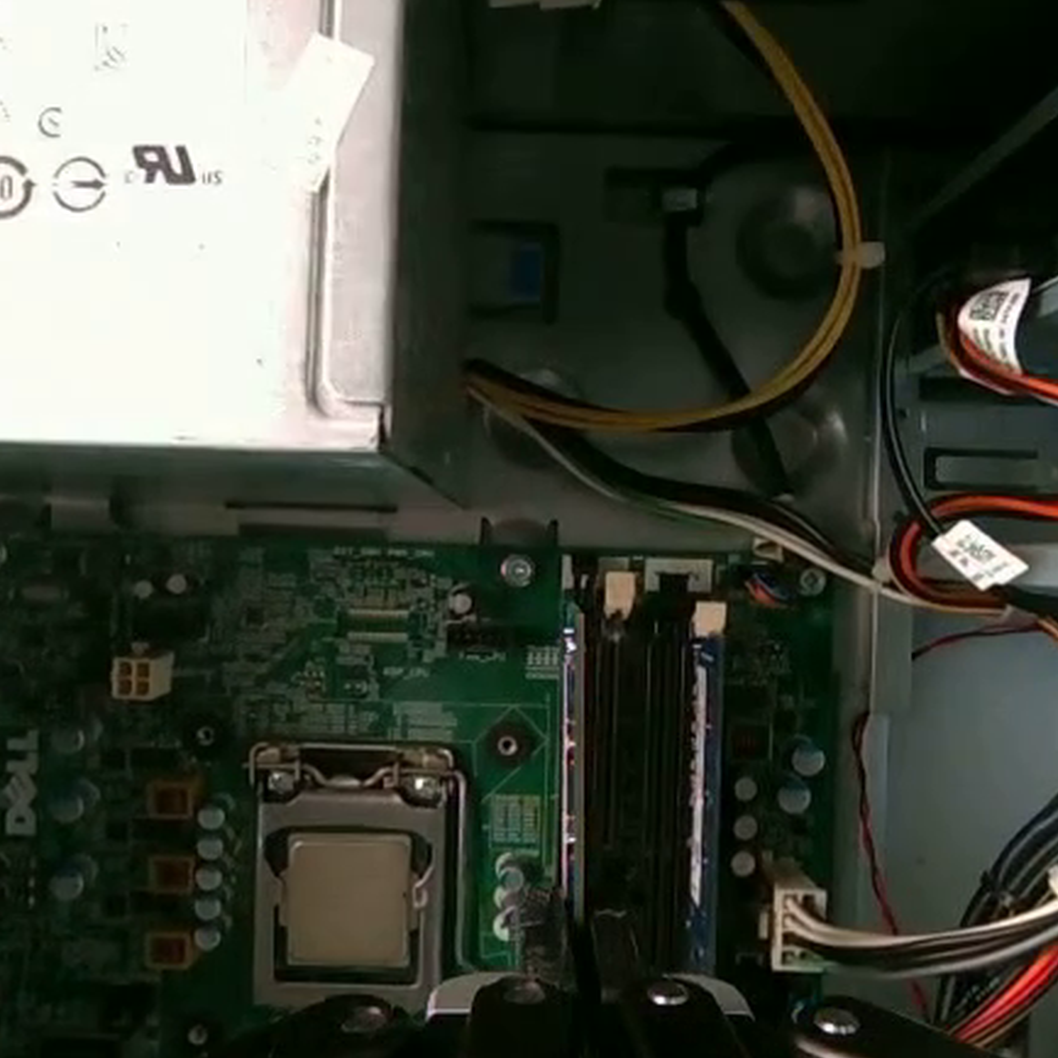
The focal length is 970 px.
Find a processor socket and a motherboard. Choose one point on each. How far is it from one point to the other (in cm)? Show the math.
Processor socket: pixel (360, 841), depth ≈ 23.4 cm
Motherboard: pixel (186, 790), depth ≈ 23.4 cm
Offset in the image plane ≈ 4.4 cm
Depth offset = 23.4 − 23.4 = 0.0 cm
Total distance = √(offset in the image plane² + depth offset²) = √(4.4² + 0.0²) = 4.4 cm
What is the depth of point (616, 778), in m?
0.233
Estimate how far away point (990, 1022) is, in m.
0.189
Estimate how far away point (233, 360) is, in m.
0.099
